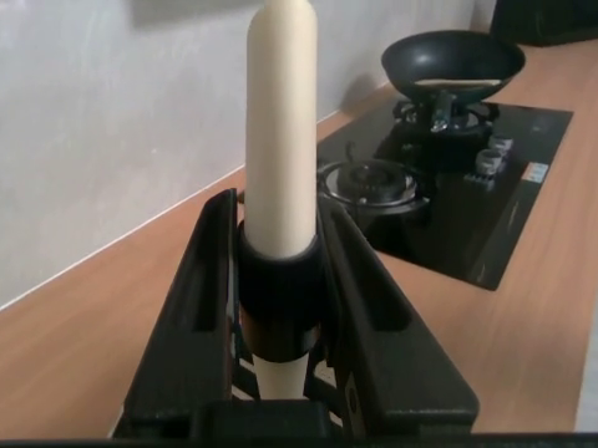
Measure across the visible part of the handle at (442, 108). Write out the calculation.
Actual size: about 8.0 cm
Edge pixels: (438, 132), (447, 90)
Size in the image = sqrt((447 - 438)^2 + (132 - 90)^2) = 43 px
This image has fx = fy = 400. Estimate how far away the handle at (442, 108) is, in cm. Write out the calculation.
Distance from the camera = focal length * actual size / size in the image = 400 * 8.0 / 43 = 74.4 cm
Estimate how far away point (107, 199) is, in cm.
62.4
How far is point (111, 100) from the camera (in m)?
0.574
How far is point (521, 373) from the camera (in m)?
0.405
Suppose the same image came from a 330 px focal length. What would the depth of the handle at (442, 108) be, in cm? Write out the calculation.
Distance from the camera = focal length * actual size / size in the image = 330 * 8.0 / 43 = 61.4 cm
